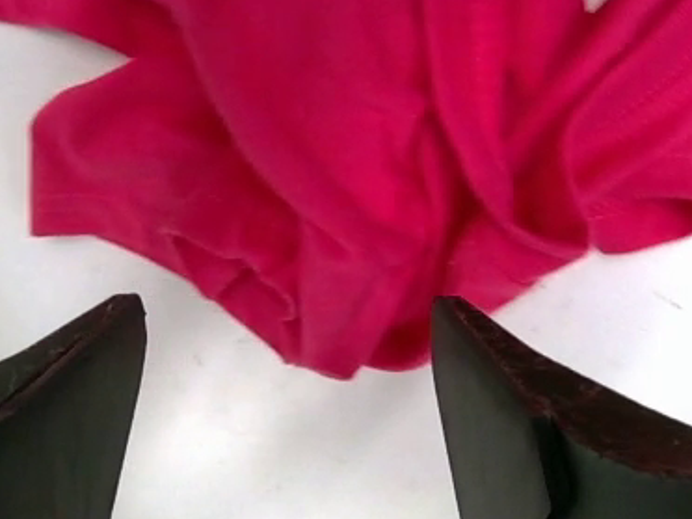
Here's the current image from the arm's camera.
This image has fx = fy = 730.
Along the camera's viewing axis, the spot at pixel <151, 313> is 26.3 cm out.
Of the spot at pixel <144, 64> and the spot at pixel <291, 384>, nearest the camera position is the spot at pixel <144, 64>.
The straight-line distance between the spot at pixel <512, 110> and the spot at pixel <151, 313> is 14.5 cm.
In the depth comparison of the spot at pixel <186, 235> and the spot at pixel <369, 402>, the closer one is the spot at pixel <186, 235>.
